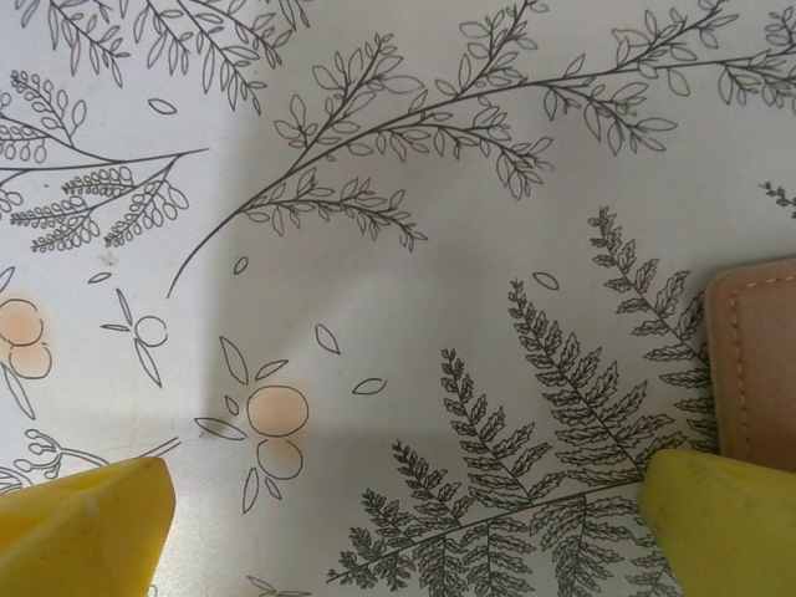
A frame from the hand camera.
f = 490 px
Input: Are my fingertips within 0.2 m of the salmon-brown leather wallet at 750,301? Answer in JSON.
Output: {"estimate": true}
